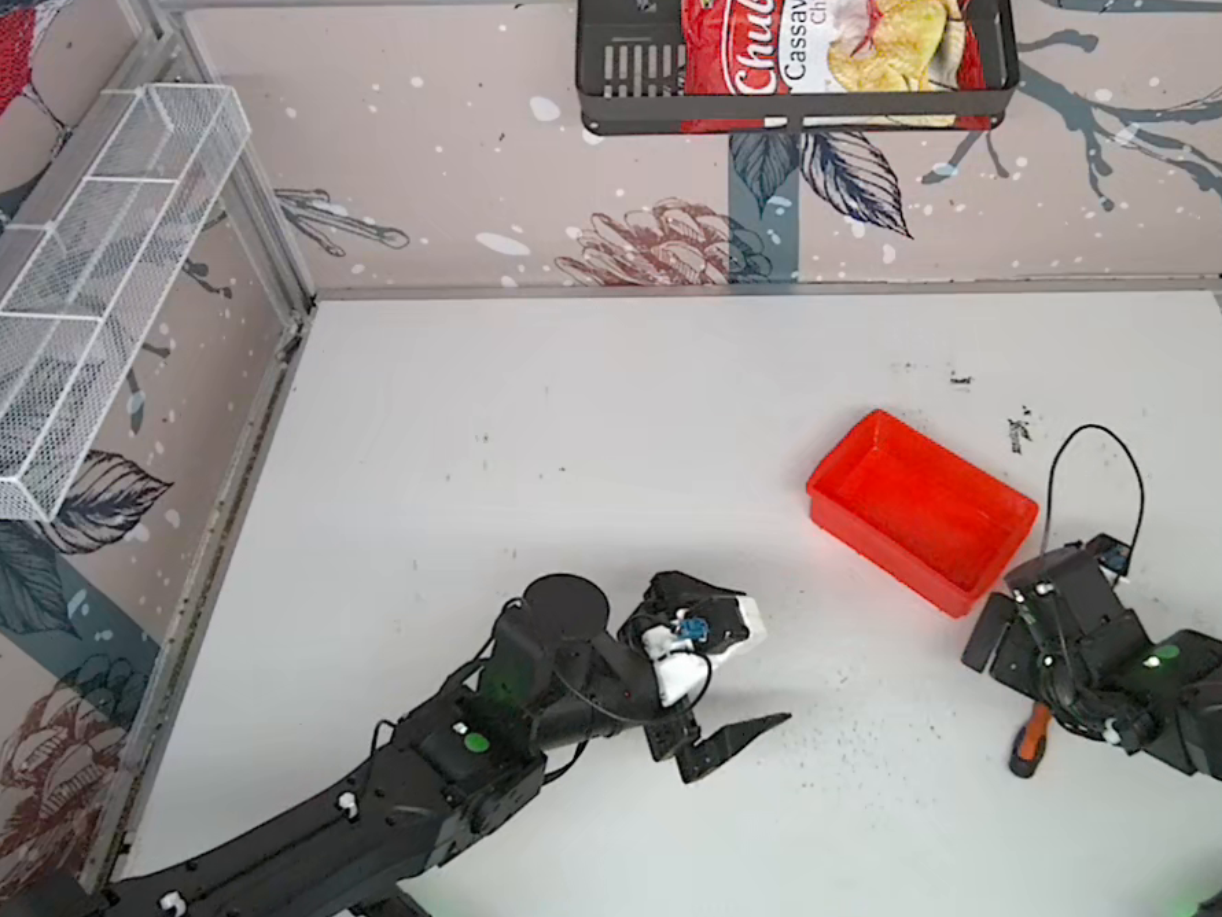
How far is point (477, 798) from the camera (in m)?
0.585
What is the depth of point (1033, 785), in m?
0.848
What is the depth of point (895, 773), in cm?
86.2
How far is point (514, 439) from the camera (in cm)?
109.6
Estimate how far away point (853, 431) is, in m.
1.025
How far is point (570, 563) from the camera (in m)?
0.997
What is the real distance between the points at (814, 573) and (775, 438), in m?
0.169
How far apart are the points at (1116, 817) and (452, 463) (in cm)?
72.6
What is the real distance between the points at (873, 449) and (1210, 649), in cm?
46.4
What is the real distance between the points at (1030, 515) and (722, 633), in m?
0.438
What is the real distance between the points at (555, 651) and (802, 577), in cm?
41.4
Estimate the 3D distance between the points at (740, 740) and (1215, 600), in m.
0.544
